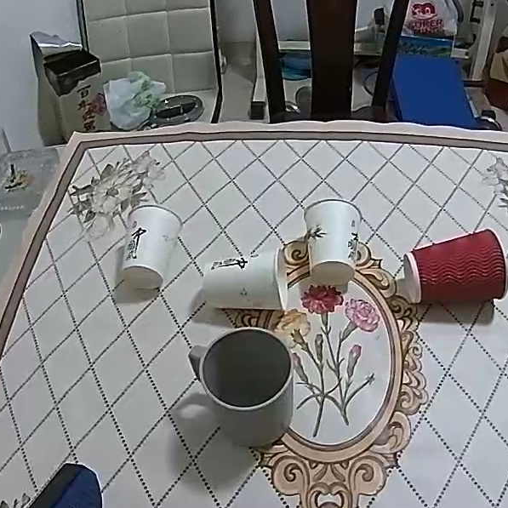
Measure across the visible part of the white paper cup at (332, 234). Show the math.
Actual span ≈ 10.7 cm
Edge pixels: (332, 199), (332, 285)
Span in the image = 285 − 199 = 86 px
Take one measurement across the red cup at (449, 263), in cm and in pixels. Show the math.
Actual span ≈ 7.1 cm
Edge pixels: (446, 242), (457, 301)
Span in the image = √((457 − 446)² + (301 − 242)²) = 60 px
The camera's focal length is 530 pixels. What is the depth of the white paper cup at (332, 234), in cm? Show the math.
Depth = focal length × actual span ÷ span in the image = 530 × 10.7 ÷ 86 = 65.9 cm
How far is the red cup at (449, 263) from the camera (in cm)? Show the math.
Depth = focal length × actual span ÷ span in the image = 530 × 7.1 ÷ 60 = 62.7 cm
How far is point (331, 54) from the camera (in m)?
1.325
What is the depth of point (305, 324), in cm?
61.7
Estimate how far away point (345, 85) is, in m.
1.384
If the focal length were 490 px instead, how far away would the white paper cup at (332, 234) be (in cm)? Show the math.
Depth = focal length × actual span ÷ span in the image = 490 × 10.7 ÷ 86 = 61.0 cm
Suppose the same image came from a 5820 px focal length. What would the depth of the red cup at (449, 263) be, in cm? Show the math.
Depth = focal length × actual span ÷ span in the image = 5820 × 7.1 ÷ 60 = 688.7 cm
